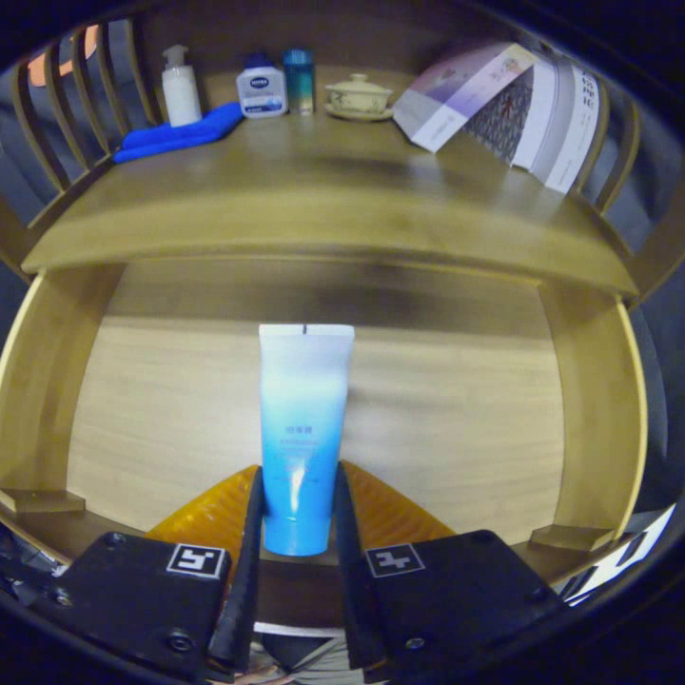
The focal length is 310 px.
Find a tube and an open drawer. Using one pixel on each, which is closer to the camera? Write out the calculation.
Tube: at (303, 428), depth: about 11.5 cm
Open drawer: at (164, 410), depth: about 23.5 cm
Compare the depths: 11.5 < 23.5
Closer: tube
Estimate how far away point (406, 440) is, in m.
0.219
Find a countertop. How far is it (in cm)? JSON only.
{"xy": [316, 194], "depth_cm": 17.8}
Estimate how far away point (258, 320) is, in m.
0.274
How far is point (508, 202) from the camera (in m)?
0.180
